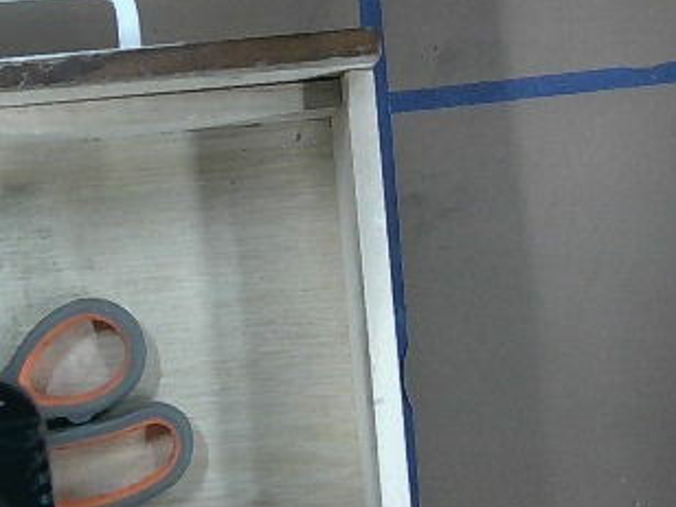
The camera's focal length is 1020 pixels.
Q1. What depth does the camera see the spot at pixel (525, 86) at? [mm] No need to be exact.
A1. 475mm

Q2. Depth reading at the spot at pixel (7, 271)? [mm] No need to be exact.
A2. 357mm

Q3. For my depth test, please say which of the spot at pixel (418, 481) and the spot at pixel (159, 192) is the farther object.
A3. The spot at pixel (418, 481)

